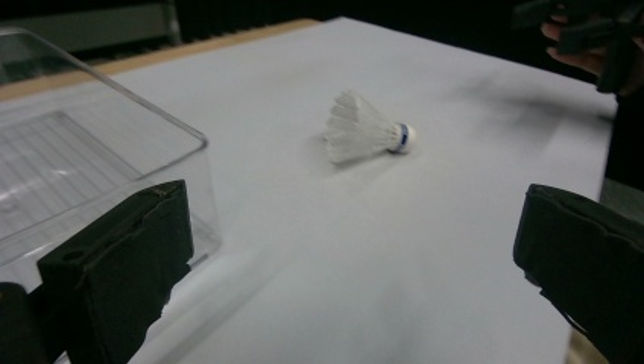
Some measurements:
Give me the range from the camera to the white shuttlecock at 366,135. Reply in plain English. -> From the look of it, the white shuttlecock at 366,135 is 27.9 cm from the camera.
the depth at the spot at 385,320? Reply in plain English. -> Measured from the camera, the spot at 385,320 is 18.2 cm away.
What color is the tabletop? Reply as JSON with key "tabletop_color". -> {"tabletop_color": "white"}
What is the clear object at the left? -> It is a transparent plastic container.
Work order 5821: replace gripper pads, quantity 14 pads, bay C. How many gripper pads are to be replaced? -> The work order calls for 14 pads.
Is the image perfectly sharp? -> No, the image looks somewhat soft and blurry.
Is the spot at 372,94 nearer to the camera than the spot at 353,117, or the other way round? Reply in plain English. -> Checking the spot at 353,117 against the spot at 372,94, the one with less depth is the spot at 353,117.
